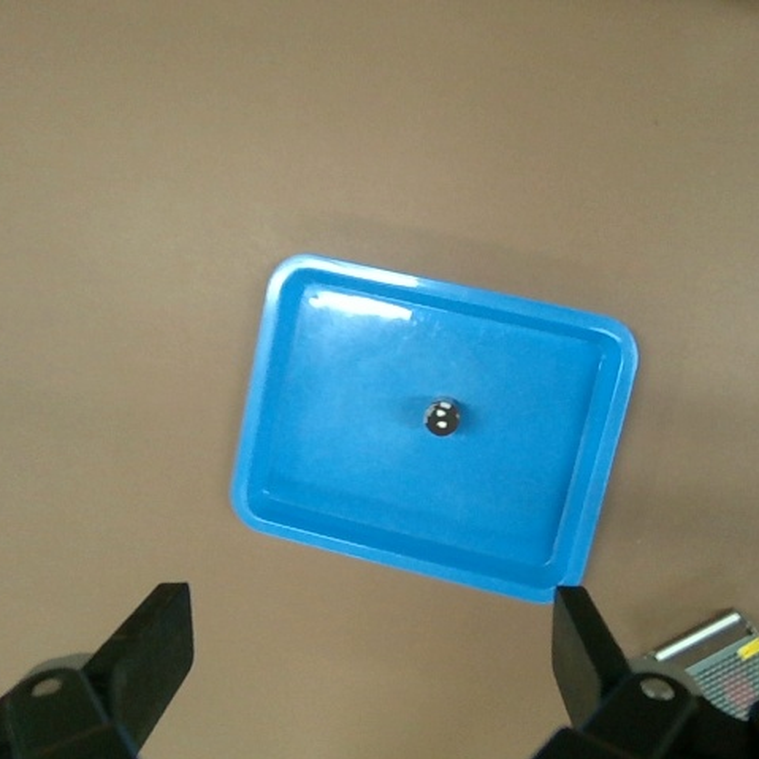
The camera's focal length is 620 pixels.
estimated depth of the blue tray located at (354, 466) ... 59.5 centimeters
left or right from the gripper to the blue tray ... Left
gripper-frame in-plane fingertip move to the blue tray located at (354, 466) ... Left: 4.5 centimeters and down: 5.2 centimeters
